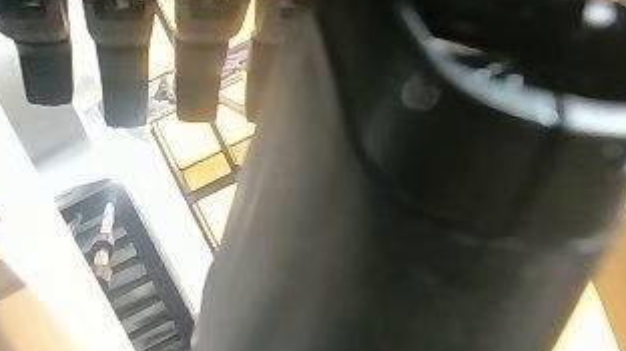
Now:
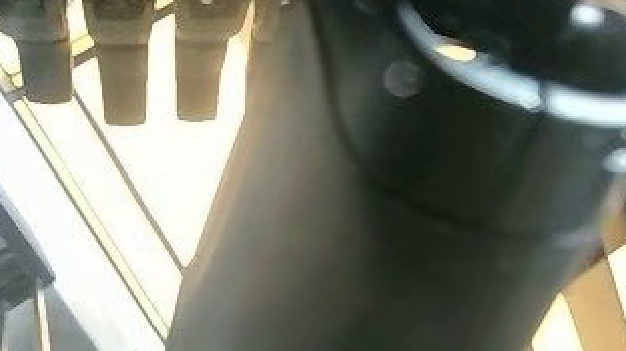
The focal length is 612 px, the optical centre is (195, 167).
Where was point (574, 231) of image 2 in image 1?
on the gripper
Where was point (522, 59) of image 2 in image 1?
on the gripper
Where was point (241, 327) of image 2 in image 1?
moved
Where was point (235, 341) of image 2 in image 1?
moved
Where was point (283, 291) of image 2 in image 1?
moved
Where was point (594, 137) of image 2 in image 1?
on the gripper
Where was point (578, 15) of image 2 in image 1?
on the gripper
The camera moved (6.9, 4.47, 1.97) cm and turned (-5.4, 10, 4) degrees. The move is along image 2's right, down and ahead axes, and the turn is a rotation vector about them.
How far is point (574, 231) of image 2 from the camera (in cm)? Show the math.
Same point in image 1: it moves with the camera, so can't triangulate
Depth by eye ≈ 5.4 cm
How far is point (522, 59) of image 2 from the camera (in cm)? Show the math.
Same point in image 1: it moves with the camera, so can't triangulate
Depth by eye ≈ 5.3 cm
